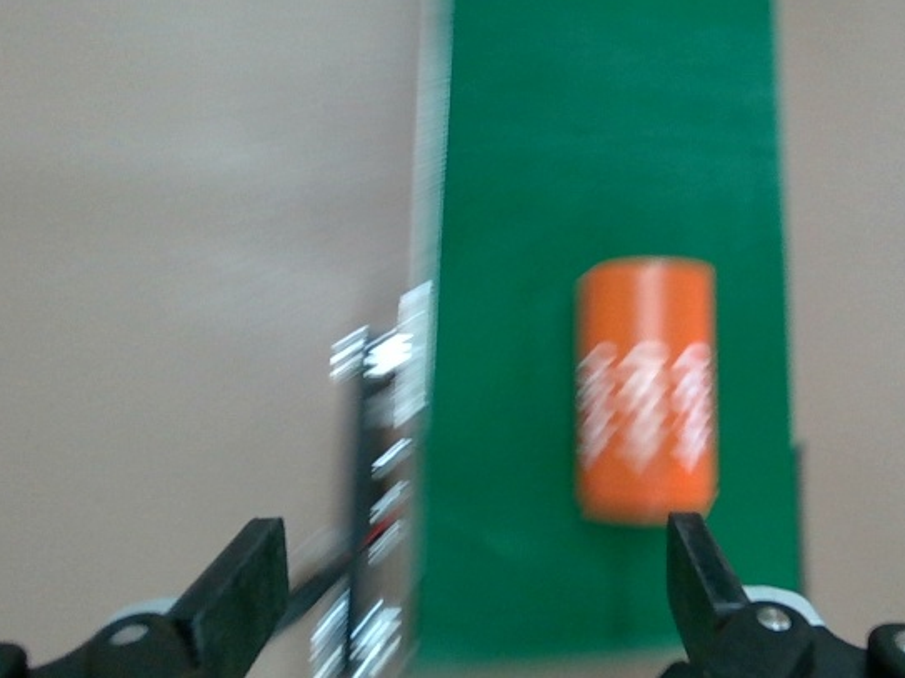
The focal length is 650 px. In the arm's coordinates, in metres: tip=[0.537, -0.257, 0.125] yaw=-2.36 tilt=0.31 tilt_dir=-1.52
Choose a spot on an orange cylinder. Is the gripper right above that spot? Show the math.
Orange cylinder: pixel (647, 310)
Spot straight below the gripper: (454, 488)
Error right in the picture ≈ 0.065 m
Error up in the picture ≈ 0.061 m
Picture right, in the arm's axes = (cos(yaw), sin(yaw)) = (cos(-2.36), sin(-2.36)) = (-0.710, -0.704)
Picture up, in the arm's axes = (-sin(yaw), cos(yaw)) = (0.704, -0.710)
Move = error right × picture right + error up × picture up = 0.065 × (-0.710, -0.704) + 0.061 × (0.704, -0.710) = (-0.003, -0.089) m
Goal = tip + move = (0.537, -0.257) + (-0.003, -0.089) = (0.534, -0.346) m
Length of the move = √((-0.003)² + (-0.089)²) = 0.089 m
Lined up (within 0.02 m)? 0.089 ≥ 0.02, so no
